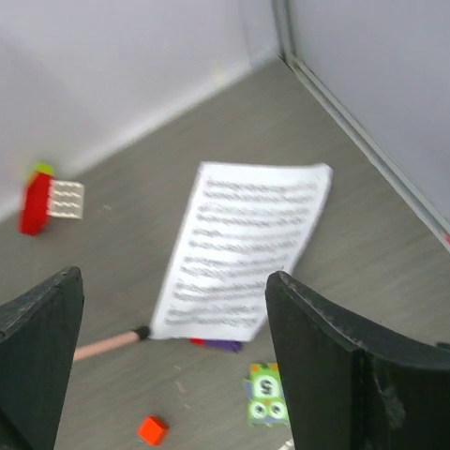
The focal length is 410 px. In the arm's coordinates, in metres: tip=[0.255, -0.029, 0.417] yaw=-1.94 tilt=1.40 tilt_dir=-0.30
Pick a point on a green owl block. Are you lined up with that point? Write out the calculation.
Green owl block: pixel (267, 412)
Spot straight below the gripper: (299, 400)
Error right in the picture ≈ -0.037 m
Error up in the picture ≈ -0.013 m
Picture right, in the arm's axes = (cos(yaw), sin(yaw)) = (cos(-1.94), sin(-1.94)) = (-0.361, -0.933)
Picture up, in the arm's axes = (-sin(yaw), cos(yaw)) = (0.933, -0.361)
Move = error right × picture right + error up × picture up = -0.037 × (-0.361, -0.933) + (-0.013) × (0.933, -0.361) = (0.001, 0.039) m
Goal = tip + move = (0.255, -0.029) + (0.001, 0.039) = (0.256, 0.010) m
Distance to move = √(0.001² + 0.039²) = 0.039 m
Lined up (within 0.02 m)? 0.039 ≥ 0.02, so no
